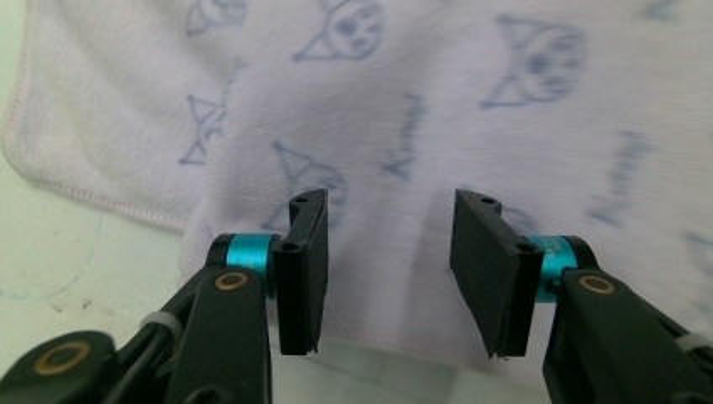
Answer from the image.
Q1. Tell me which of pixel (633,377) and pixel (353,155) is more distant from the lens. Tell me briefly.
A1. Farther: pixel (353,155)

Q2. Range to pixel (369,384)? Round it. Tell me briefly.
A2. Roughly 14 centimetres from the viewpoint.

Q3. In this picture, how far from the camera is pixel (665,357)? Round it. Tell me briefly.
A3. Depth: 5 centimetres.

Q4. quick check: pixel (274,105) or pixel (68,54) closer to cam? Answer in a sentence.
A4. It's pixel (274,105).

